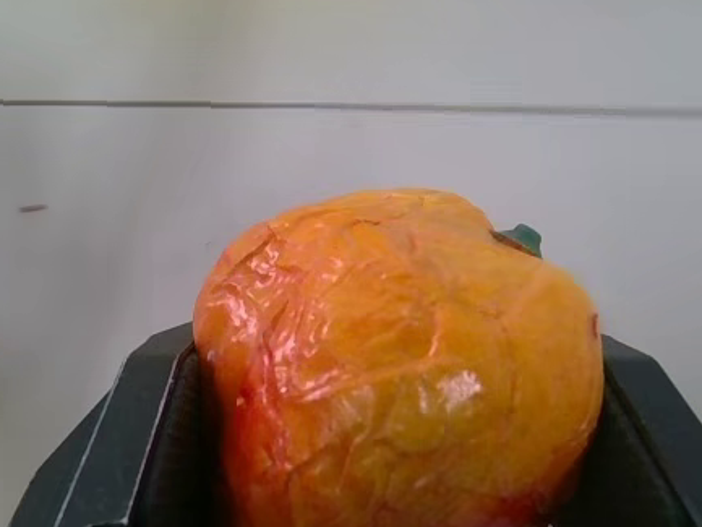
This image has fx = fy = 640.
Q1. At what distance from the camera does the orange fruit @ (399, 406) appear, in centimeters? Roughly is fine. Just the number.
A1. 6

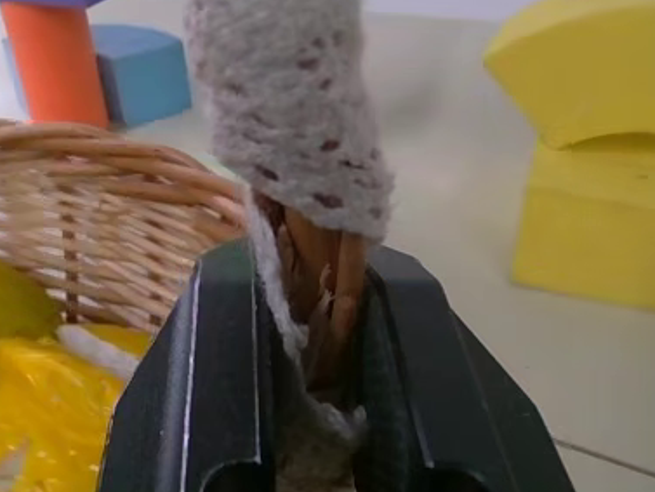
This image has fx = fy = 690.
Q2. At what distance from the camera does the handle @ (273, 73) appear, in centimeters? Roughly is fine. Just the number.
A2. 6

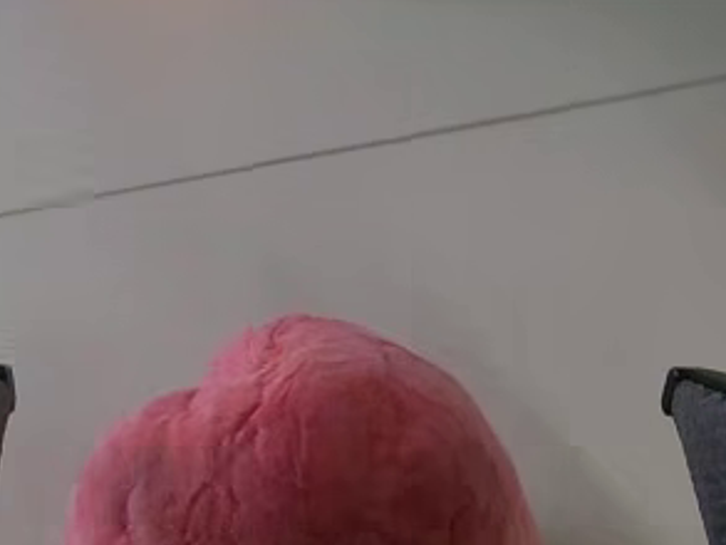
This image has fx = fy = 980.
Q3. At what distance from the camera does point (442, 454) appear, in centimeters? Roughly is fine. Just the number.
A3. 12

